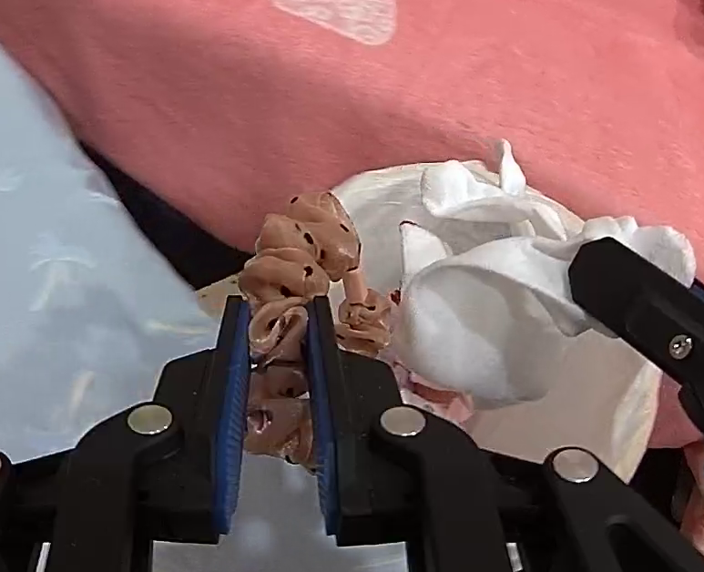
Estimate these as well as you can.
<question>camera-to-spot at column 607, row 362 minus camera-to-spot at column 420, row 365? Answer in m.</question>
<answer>Around 0.21 meters</answer>
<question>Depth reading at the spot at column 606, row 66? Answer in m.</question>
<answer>Around 0.46 meters</answer>
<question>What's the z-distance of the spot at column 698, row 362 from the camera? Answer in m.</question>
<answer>Around 0.09 meters</answer>
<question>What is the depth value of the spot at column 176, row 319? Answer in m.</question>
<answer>Around 0.28 meters</answer>
